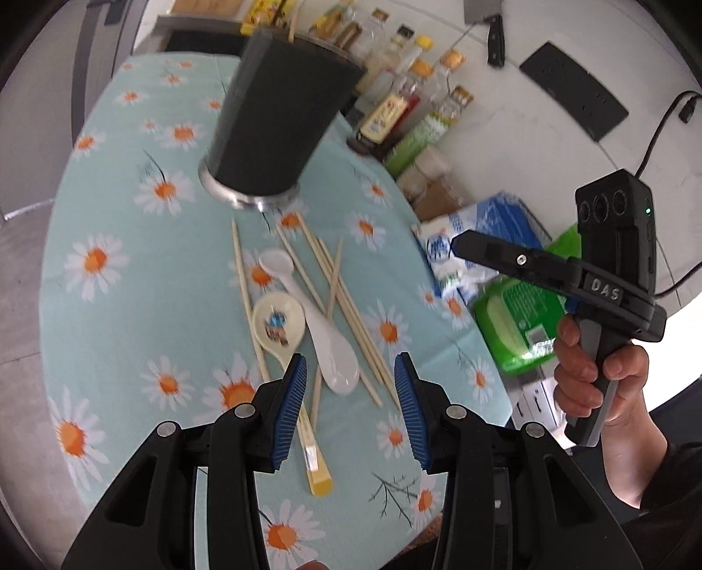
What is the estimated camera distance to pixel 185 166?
0.729 feet

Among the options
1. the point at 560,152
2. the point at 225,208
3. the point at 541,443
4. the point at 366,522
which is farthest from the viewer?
the point at 560,152

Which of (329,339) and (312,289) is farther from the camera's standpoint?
(312,289)

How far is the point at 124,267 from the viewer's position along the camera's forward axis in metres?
0.15

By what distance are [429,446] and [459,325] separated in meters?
0.29

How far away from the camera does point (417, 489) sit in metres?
0.19

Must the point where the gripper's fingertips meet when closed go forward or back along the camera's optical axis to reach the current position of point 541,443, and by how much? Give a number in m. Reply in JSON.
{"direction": "back", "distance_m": 0.074}

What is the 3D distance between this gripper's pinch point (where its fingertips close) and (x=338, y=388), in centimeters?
8.2

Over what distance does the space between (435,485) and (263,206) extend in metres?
0.32

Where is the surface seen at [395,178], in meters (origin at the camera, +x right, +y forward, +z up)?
(0.072, 0.423, 0.194)

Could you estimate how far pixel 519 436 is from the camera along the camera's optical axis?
6.5 centimetres

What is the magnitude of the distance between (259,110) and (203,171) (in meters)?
0.10

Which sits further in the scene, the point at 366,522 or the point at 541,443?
the point at 366,522

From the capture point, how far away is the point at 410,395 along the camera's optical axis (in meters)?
0.09

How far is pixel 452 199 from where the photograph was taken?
350 mm

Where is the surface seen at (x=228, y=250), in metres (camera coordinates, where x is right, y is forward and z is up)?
(-0.106, 0.212, 0.037)

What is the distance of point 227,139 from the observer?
18.7 cm

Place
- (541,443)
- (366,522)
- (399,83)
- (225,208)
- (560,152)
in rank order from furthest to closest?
1. (399,83)
2. (560,152)
3. (225,208)
4. (366,522)
5. (541,443)

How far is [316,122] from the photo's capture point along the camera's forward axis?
0.19 meters

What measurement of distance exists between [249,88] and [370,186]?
10.02 inches

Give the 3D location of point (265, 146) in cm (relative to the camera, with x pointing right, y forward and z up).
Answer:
(-7.4, 19.5, 12.3)

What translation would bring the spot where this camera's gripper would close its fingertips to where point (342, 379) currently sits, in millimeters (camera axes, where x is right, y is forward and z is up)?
(-8, 71, -32)

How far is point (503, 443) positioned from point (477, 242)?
114mm

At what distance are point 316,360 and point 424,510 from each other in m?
0.18

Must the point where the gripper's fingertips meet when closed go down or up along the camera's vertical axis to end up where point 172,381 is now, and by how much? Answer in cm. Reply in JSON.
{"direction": "down", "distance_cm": 2.3}

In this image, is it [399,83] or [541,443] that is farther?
[399,83]

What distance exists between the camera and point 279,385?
0.303 ft
